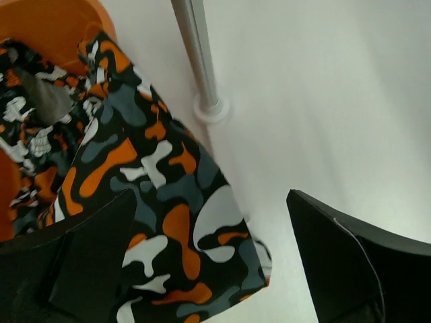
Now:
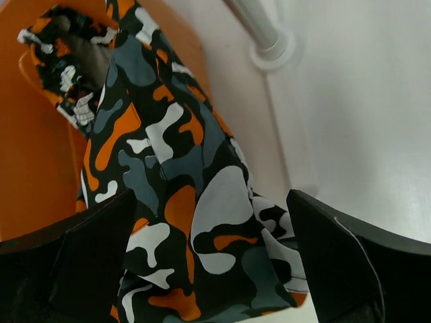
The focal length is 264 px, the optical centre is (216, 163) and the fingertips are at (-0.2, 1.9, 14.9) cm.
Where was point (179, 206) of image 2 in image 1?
[175, 221]
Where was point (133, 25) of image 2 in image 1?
[132, 79]
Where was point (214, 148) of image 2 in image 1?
[212, 173]
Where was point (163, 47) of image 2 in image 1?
[160, 99]
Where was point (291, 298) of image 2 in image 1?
[264, 279]
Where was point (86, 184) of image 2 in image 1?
[64, 209]
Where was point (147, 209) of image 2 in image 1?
[145, 225]
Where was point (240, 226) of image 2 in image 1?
[235, 226]
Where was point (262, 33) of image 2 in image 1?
[211, 95]
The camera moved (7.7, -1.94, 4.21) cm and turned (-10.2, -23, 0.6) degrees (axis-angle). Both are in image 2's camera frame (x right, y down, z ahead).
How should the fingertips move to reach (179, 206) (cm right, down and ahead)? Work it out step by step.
Same point in image 1: (175, 221)
Lens distortion: small
Corrected for the turn = (175, 221) rotated by (10.2, 23, -0.6) degrees = (283, 173)
Shift in x = 283 - 179 = 104 px
Pixels from centre = 283 - 216 = 67 px
Depth = (focal length * move right - pixels from centre * move ahead) / shift = (264 * 7.7 - 67 * 4.21) / 104 = (2032.8 - 282.07) / 104 = 1750.73 / 104 = 16.8 cm
Right of the camera = (x - centre x) * depth / focal length = (179 - 216) * 16.8 / 264 = -2.4 cm
Down from the camera = (y - centre y) * depth / focal length = (206 - 163) * 16.8 / 264 = 2.7 cm
From the fingertips = (right, down, depth) - fingertips = (-2.4, 2.7, 16.8) - (-0.2, 1.9, 14.9) = (-2.2, 0.8, 1.9) cm
Between the fingers? no
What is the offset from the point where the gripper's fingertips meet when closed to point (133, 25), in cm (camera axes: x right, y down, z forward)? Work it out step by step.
Same point in image 1: (132, 79)
Lens distortion: small
Corrected for the turn = (132, 79) rotated by (10.2, 23, -0.6) degrees = (238, 29)
Shift in x = 238 - 133 = 105 px
Pixels from centre = 238 - 216 = 22 px
Depth = (focal length * move right - pixels from centre * move ahead) / shift = (264 * 7.7 - 22 * 4.21) / 105 = (2032.8 - 92.62) / 105 = 1940.18 / 105 = 18.5 cm
Right of the camera ~ -5.9 cm
Down from the camera ~ -9.8 cm
From the fingertips = (right, down, depth) - fingertips = (-5.9, -9.8, 18.5) - (-0.2, 1.9, 14.9) = (-5.7, -11.7, 3.6) cm
Between the fingers? no
